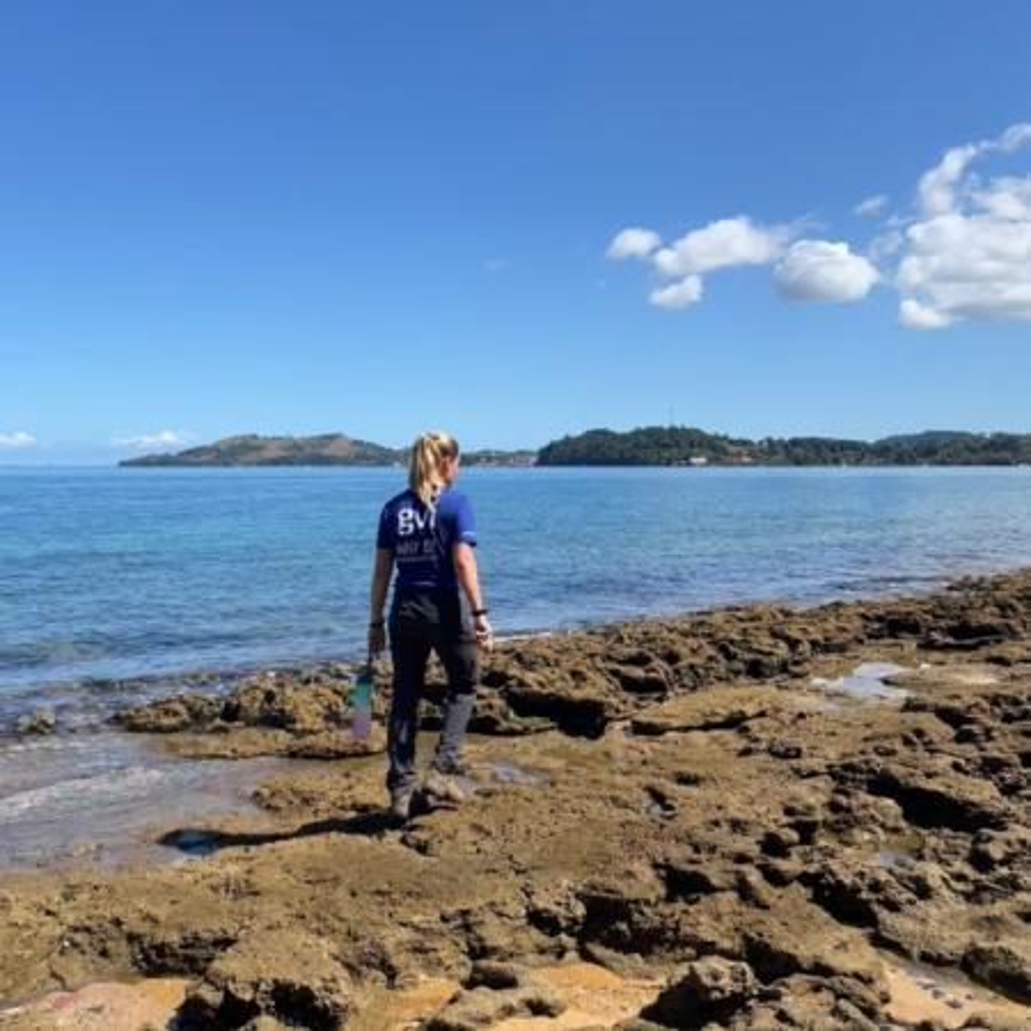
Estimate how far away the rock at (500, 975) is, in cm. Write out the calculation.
Endpoints: (468, 974), (527, 978)
Real size ≈ 30.4 cm
Size in the image = √((527 - 468)² + (978 - 974)²) = 59 px
Focal length ≈ 1070 px
Distance from the camera = focal length × real size / size in the image = 1070 × 30.4 / 59 = 551.3 cm
